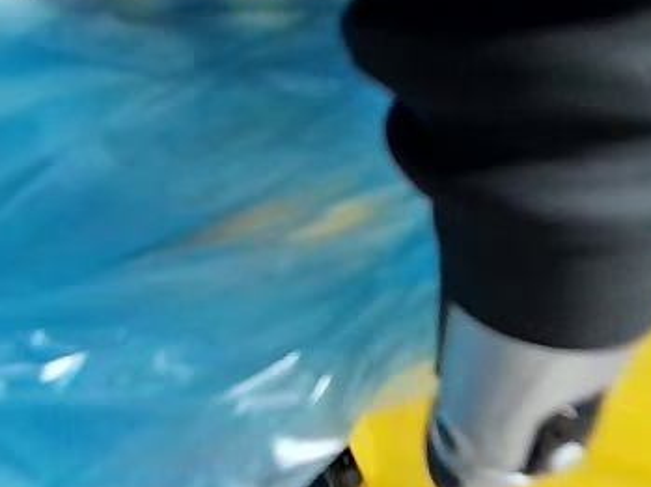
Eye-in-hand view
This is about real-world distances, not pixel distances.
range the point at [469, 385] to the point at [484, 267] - 4.2 cm.
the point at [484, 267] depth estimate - 10.2 cm.
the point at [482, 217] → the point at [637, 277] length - 3.7 cm.
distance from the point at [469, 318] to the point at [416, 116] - 4.0 cm.
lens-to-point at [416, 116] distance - 10.3 cm.
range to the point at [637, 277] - 11.4 cm.
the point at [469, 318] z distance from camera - 11.2 cm.
